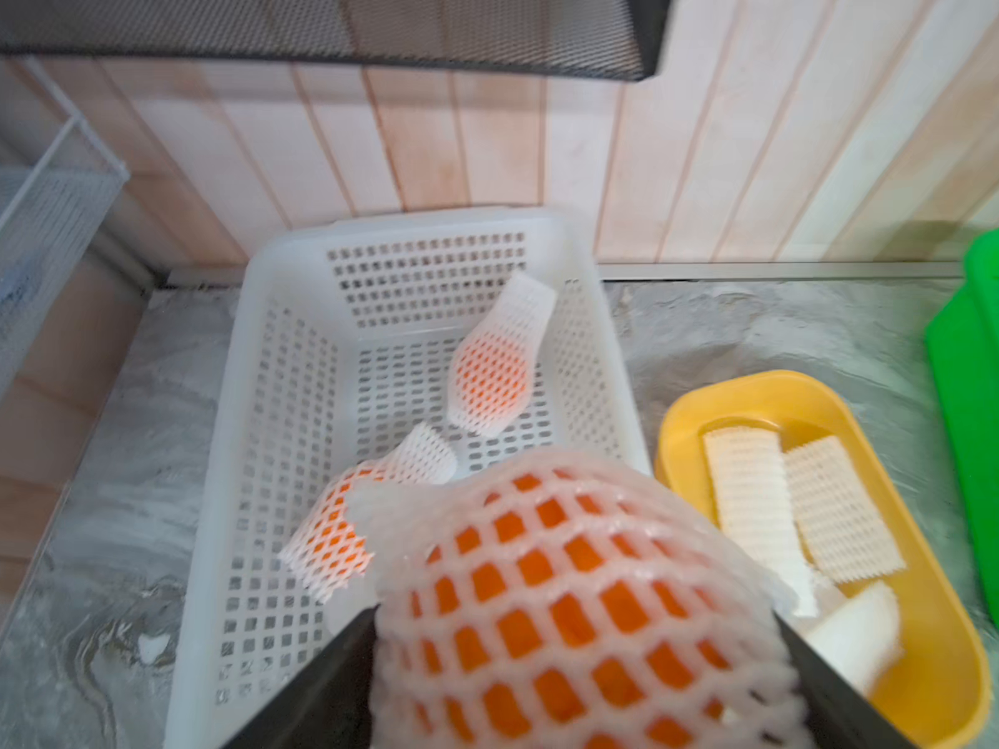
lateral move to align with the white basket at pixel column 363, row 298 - 7 in left.
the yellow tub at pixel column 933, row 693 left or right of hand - Right.
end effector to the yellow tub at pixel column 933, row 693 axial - 4 in.
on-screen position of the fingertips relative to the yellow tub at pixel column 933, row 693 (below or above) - Above.
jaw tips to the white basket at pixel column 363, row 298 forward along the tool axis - 12 in.
